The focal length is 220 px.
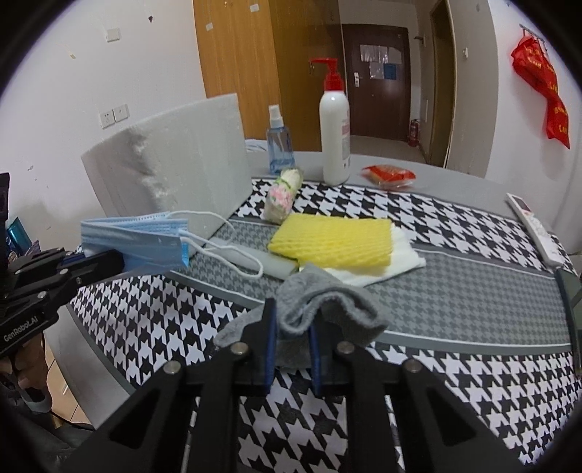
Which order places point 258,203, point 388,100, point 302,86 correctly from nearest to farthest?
point 258,203 < point 302,86 < point 388,100

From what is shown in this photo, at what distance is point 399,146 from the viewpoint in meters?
2.824

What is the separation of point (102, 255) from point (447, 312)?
10.72 inches

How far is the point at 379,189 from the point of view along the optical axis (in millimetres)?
317

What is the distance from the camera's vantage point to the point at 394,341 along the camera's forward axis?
0.144 m

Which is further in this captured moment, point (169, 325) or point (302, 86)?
point (302, 86)

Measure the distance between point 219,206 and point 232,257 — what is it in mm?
81

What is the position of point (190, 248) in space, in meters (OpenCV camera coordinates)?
(-0.114, 0.001, 0.236)

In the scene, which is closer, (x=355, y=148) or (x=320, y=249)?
(x=320, y=249)

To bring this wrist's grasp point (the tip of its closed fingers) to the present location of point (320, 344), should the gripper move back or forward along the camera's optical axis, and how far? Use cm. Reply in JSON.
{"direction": "back", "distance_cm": 4.7}

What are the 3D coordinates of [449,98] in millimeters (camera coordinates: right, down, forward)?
(1722, -1627, 1543)

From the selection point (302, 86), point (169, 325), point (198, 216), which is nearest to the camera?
point (169, 325)

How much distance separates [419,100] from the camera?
8.155ft

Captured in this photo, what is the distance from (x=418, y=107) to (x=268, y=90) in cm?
285.3

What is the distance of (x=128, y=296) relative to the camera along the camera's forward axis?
0.664ft

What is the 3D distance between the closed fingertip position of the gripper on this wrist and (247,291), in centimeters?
7.9

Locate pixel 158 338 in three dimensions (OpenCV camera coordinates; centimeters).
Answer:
(-11.9, 8.2, 16.3)

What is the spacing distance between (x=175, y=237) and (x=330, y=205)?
0.702 ft

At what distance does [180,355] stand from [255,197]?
0.820ft

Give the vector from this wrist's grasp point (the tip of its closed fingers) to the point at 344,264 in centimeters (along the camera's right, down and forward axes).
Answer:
(4.4, -2.2, 5.7)

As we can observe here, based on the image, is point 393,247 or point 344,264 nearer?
point 344,264

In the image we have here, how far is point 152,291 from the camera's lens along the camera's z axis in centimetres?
20.5

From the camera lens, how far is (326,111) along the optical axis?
0.263m

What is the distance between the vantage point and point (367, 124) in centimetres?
314.1

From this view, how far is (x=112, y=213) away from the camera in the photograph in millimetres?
231

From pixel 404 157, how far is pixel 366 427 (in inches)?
120.93

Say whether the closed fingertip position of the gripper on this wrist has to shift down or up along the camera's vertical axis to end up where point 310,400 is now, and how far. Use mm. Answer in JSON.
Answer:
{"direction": "down", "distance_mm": 64}
